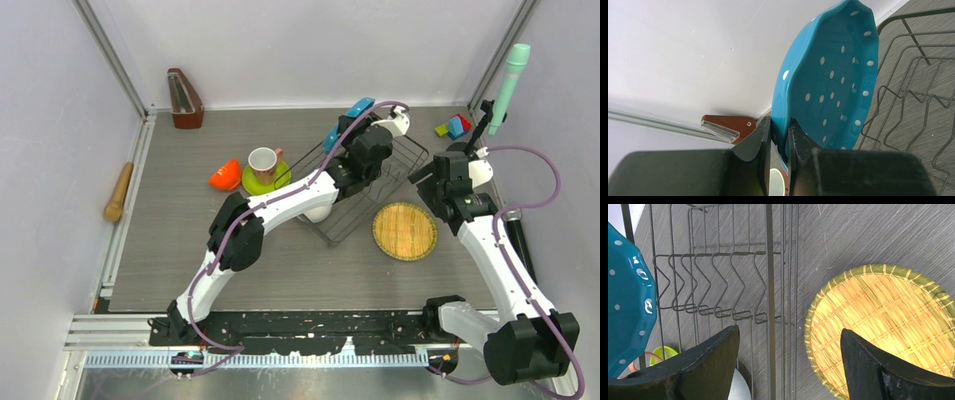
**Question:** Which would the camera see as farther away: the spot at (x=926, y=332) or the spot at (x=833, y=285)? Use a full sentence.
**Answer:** Between the spot at (x=833, y=285) and the spot at (x=926, y=332), the one that lies farther from the camera is the spot at (x=833, y=285).

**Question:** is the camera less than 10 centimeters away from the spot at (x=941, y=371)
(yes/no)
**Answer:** No.

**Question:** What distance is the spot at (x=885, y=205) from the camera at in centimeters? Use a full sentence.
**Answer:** Relative to the camera, the spot at (x=885, y=205) sits at a depth of 25.9 centimeters.

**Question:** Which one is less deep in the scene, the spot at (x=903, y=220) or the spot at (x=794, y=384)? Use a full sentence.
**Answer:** Between the spot at (x=903, y=220) and the spot at (x=794, y=384), the one that comes first in depth is the spot at (x=903, y=220).

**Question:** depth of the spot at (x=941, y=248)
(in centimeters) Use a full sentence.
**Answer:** Measured from the camera, the spot at (x=941, y=248) is 23.4 centimeters away.

